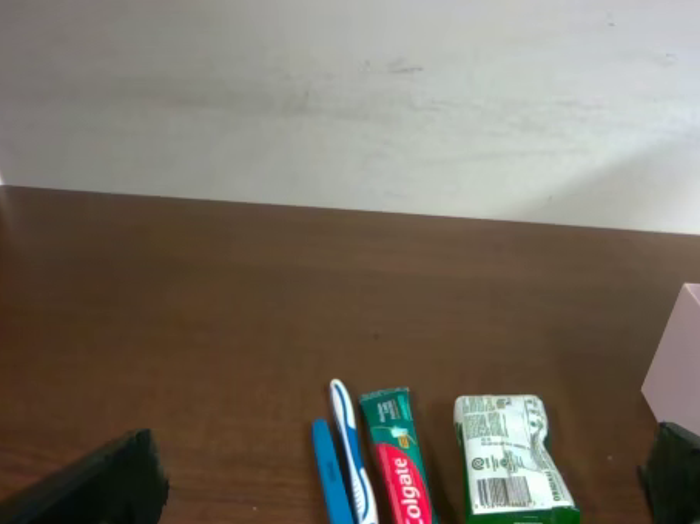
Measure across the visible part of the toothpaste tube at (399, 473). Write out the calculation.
Physical size ≈ 2.2 cm
Edges: (385, 477), (423, 468)
Size in pixels = √((423 − 385)² + (477 − 468)²) = 39 px
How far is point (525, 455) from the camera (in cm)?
27.2
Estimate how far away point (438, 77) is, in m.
0.55
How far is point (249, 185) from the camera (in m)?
0.63
